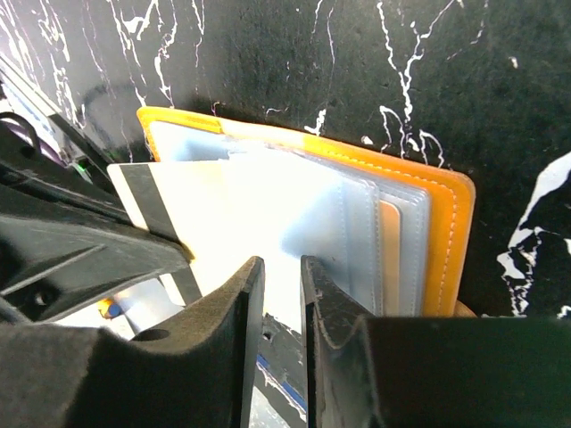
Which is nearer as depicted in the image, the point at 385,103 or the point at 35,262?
the point at 385,103

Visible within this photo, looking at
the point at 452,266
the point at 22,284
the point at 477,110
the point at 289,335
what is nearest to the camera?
the point at 477,110

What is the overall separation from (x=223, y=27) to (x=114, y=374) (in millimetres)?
125

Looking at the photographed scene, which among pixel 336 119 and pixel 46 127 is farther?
pixel 46 127

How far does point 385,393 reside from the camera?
0.121ft

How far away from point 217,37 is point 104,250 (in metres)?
0.100

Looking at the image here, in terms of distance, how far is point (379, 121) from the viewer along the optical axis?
0.107m

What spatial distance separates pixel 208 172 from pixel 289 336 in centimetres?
12.2

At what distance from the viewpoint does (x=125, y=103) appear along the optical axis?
238mm

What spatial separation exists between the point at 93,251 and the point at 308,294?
0.105m

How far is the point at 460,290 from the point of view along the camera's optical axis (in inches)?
4.42

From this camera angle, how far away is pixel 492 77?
8.0 cm

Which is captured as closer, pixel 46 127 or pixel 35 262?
pixel 35 262

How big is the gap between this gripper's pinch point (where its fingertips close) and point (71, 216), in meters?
0.088

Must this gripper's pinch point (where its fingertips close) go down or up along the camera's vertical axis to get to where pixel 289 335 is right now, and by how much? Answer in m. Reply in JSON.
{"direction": "down", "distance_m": 0.052}

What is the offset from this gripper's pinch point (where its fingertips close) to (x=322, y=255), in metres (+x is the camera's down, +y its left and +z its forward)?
(-0.004, -0.015, -0.011)

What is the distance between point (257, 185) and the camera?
14.2cm

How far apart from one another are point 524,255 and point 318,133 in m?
0.069

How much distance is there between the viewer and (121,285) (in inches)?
7.04

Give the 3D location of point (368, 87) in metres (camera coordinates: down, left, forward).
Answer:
(-0.034, -0.022, 0.104)

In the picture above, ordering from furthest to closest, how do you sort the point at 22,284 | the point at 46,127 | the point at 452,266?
the point at 46,127 → the point at 22,284 → the point at 452,266

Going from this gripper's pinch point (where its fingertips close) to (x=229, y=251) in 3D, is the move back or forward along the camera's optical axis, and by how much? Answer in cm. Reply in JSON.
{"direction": "forward", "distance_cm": 2.3}

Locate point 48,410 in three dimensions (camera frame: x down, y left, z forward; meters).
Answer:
(0.017, 0.020, 0.033)

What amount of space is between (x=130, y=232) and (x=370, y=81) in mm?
117

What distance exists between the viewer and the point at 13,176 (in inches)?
6.42

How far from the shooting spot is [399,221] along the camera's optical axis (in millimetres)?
106

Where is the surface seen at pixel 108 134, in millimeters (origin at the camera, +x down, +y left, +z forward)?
(-59, 131, 291)
